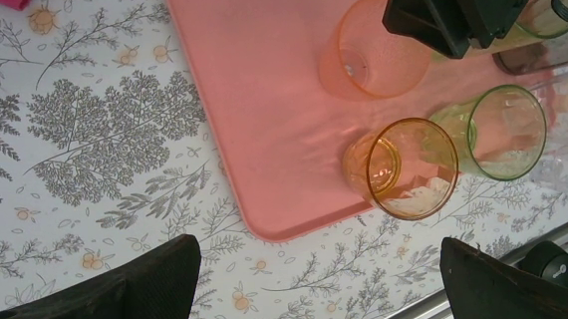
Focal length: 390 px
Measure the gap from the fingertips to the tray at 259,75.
Right now, the tray at 259,75 is 25.8 cm from the gripper tips.
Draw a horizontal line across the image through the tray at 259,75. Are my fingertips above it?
No.
